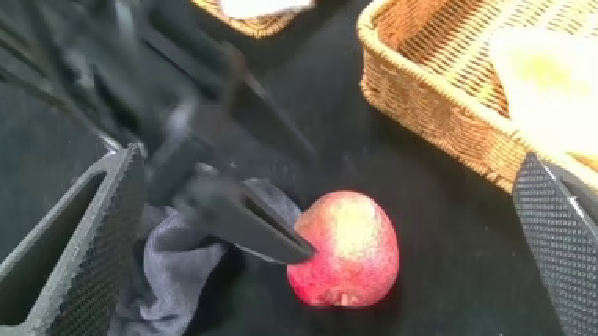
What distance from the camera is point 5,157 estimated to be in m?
0.430

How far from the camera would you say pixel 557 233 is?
4.27 inches

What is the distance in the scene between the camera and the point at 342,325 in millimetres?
327

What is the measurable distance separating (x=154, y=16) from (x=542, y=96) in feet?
0.796

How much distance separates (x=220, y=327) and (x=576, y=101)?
0.881 feet

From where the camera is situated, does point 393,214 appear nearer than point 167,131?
No

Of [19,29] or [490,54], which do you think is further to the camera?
[490,54]

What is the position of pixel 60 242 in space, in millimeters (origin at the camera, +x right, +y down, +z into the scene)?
(-45, 14, 95)

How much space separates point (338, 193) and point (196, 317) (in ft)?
0.433

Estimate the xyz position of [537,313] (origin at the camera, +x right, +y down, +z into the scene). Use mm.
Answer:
(149, 91, 315)

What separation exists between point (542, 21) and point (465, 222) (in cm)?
18.4

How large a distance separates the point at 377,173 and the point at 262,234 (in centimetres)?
14.9

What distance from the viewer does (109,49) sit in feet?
0.786

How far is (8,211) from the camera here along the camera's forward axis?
404 millimetres

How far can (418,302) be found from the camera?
0.328 metres

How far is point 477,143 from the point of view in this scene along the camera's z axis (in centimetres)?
33.5

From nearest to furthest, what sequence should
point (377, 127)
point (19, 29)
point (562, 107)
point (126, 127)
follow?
point (19, 29)
point (126, 127)
point (562, 107)
point (377, 127)

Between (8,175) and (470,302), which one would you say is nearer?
(470,302)

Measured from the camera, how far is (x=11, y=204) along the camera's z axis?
0.406 meters

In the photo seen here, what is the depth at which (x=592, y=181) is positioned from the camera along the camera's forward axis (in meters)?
0.281

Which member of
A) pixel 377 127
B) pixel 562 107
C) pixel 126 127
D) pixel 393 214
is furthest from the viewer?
pixel 377 127

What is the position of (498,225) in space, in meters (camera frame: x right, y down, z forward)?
(0.135, 0.039, 0.344)

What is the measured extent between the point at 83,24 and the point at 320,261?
0.563 feet
